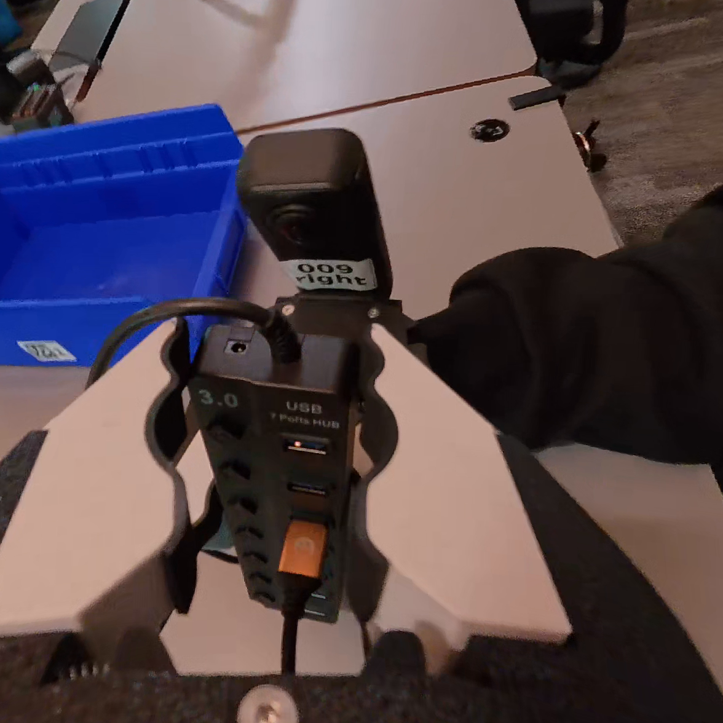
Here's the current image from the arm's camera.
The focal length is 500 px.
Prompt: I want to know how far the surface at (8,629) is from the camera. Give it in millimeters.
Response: About 53 millimeters.

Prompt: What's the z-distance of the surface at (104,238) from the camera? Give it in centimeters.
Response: About 49.0 centimeters.

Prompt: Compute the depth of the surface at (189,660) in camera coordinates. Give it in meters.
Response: About 0.273 meters.

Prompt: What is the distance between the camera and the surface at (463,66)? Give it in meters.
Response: About 0.578 meters.

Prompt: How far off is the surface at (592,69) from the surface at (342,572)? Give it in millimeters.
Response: About 1981 millimeters.

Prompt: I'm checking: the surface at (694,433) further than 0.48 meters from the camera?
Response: Nope.

